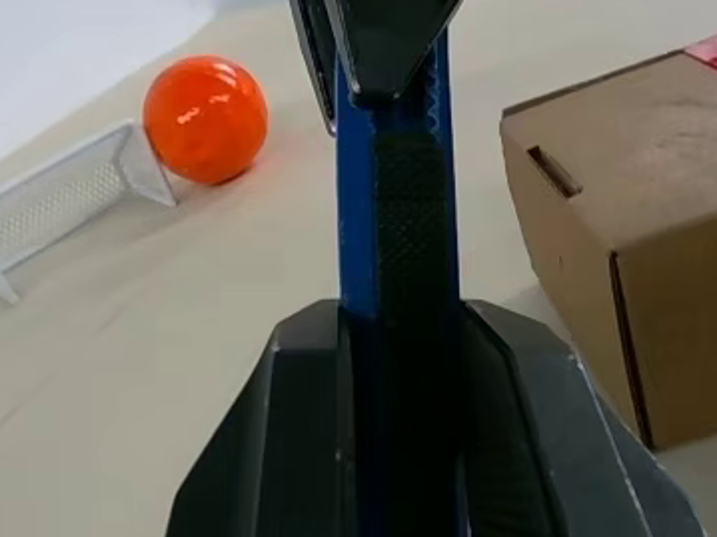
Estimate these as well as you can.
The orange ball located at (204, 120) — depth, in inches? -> 16.6in.
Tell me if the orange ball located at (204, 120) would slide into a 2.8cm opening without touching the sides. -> No.
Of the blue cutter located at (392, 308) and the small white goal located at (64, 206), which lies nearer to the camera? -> The blue cutter.
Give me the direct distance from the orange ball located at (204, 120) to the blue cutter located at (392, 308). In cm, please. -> 35.6cm.
